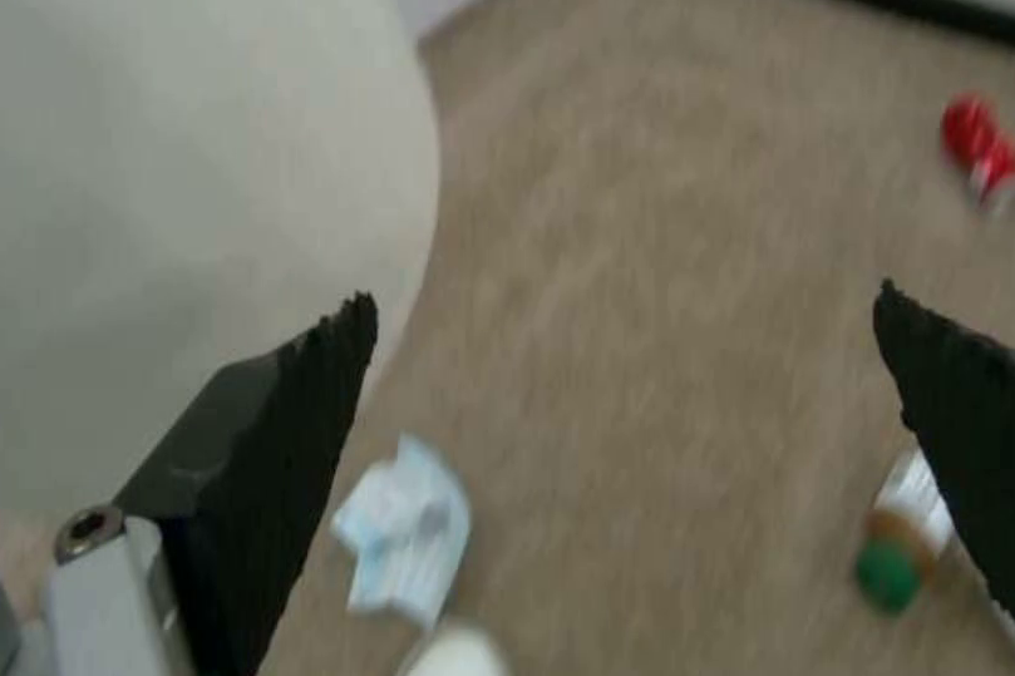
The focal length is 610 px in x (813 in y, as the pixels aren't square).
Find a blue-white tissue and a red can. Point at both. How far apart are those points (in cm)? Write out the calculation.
Blue-white tissue: pixel (404, 533), depth ≈ 50.8 cm
Red can: pixel (980, 149), depth ≈ 72.0 cm
Offset in the image plane ≈ 68.3 cm
Depth offset = 72.0 - 50.8 = 21.2 cm
Total distance = sqrt(offset in the image plane^2 + depth offset^2) = sqrt(68.3^2 + 21.2^2) = 71.5 cm
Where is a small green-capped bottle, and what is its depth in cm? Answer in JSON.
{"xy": [905, 538], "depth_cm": 44.9}
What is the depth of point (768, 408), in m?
0.578
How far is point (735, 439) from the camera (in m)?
0.560
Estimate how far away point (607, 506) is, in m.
0.528
